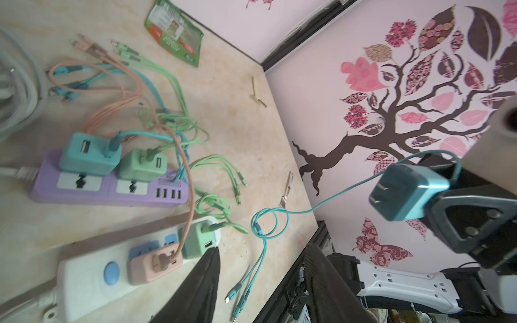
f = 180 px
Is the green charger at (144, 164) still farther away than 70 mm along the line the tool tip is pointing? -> Yes.
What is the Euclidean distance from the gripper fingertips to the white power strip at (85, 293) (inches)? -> Approximately 7.9 in.
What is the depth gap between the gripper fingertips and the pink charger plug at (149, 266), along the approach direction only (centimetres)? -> Around 5.6 cm to go.
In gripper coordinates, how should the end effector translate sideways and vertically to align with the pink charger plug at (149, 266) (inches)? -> Move the gripper 4.4 in left and 3.5 in down.
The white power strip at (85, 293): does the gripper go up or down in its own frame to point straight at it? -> The gripper should go down.
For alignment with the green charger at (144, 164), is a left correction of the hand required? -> Yes.
